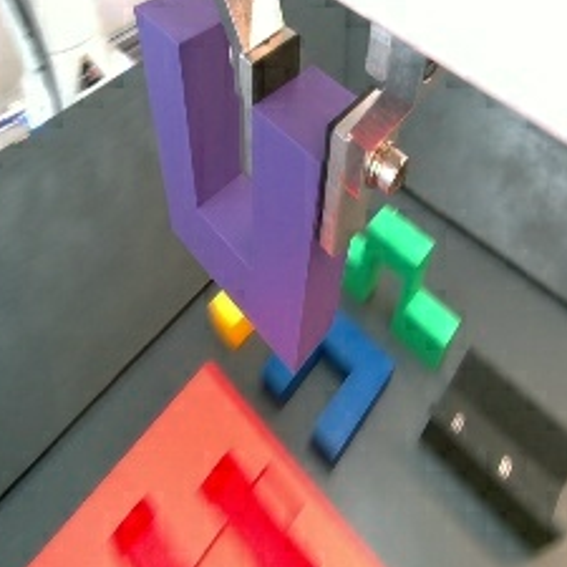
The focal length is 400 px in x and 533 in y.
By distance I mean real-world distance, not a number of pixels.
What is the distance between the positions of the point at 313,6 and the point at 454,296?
1.230 ft

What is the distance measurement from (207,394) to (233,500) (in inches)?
2.92

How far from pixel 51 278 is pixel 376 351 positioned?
1.109ft

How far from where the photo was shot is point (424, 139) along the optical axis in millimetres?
562

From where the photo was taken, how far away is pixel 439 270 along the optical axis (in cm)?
51.3

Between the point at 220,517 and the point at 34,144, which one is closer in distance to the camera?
the point at 220,517

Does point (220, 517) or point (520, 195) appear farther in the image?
point (520, 195)

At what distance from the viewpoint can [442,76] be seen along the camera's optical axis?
54.7 cm

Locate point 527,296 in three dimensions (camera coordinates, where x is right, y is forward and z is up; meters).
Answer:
(0.305, 0.493, -0.012)

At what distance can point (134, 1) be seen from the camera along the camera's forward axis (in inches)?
34.84

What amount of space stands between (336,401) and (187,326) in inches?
7.46

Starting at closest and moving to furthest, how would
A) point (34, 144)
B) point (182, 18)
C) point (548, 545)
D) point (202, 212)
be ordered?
point (182, 18) → point (202, 212) → point (548, 545) → point (34, 144)

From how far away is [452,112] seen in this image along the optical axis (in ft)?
1.778

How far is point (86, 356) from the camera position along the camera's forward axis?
413 mm

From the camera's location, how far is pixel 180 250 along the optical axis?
18.62 inches

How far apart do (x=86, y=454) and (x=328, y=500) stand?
24.4 cm

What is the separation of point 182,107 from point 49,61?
16.24 inches

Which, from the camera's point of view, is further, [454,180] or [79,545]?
[454,180]

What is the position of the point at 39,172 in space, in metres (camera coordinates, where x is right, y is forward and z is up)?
(-0.241, 0.381, 0.082)

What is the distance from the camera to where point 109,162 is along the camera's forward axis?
420 millimetres

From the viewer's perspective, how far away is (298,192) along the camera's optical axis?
0.139m

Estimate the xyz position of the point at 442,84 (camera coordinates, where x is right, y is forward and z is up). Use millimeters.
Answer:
(222, 547, 209)

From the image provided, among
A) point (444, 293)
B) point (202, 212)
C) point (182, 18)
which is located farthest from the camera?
point (444, 293)
